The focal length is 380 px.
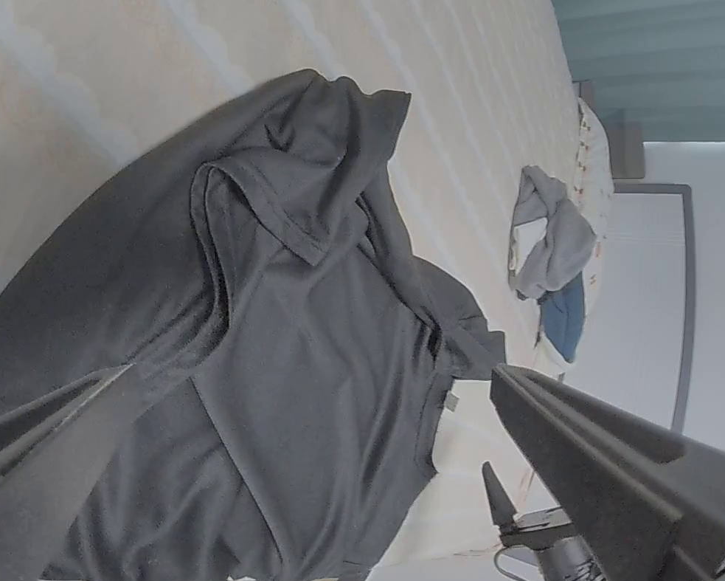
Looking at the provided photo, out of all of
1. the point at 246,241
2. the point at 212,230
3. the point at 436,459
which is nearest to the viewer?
the point at 212,230

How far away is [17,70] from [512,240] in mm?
655

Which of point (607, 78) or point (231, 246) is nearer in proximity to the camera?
point (231, 246)

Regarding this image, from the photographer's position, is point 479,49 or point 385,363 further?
point 479,49

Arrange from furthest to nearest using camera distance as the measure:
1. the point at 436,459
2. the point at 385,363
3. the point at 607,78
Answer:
the point at 607,78 > the point at 436,459 > the point at 385,363

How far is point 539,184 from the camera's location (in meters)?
0.644

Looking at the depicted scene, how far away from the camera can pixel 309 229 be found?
234 millimetres

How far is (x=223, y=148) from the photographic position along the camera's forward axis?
184mm

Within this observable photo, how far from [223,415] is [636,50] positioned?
1.815m

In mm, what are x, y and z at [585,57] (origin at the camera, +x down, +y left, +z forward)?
(-900, -975, 1291)

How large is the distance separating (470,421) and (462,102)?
478 mm

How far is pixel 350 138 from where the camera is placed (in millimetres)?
226

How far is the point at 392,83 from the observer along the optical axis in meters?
0.299

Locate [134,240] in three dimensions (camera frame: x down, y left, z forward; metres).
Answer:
(-0.019, 0.104, 0.157)

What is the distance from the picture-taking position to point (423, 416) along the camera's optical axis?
45.7 cm

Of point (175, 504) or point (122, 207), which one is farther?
point (175, 504)

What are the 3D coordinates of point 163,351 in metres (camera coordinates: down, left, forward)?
(0.035, 0.099, 0.182)

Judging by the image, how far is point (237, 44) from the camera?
17.7cm

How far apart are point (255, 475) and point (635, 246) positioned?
5.288 feet

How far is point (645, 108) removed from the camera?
4.769 feet

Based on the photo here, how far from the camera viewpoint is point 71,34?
110 millimetres

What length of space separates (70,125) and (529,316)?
0.877 m

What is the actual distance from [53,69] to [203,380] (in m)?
0.175
